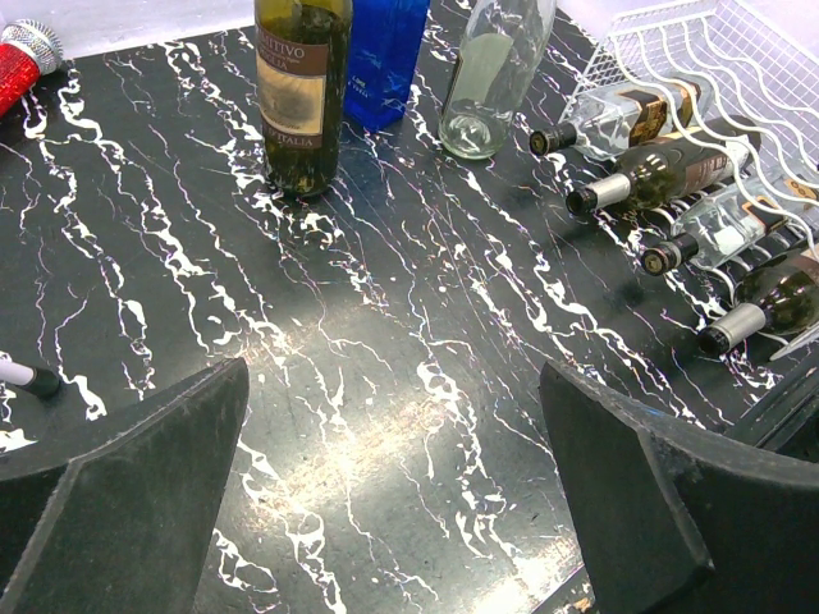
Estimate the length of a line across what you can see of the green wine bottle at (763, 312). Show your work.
Physical size ≈ 6.1 cm
Edges: (746, 278), (774, 334)
Size in the image = √((774 - 746)² + (334 - 278)²) = 63 px
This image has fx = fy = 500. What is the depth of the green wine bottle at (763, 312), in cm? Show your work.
Depth = focal length · physical size / size in the image = 500 · 6.1 / 63 = 48.4 cm
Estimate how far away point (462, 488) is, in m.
0.396
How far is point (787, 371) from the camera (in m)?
0.517
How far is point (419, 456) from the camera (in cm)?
40.3
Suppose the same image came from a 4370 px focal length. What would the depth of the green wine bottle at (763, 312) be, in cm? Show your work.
Depth = focal length · physical size / size in the image = 4370 · 6.1 / 63 = 423.1 cm
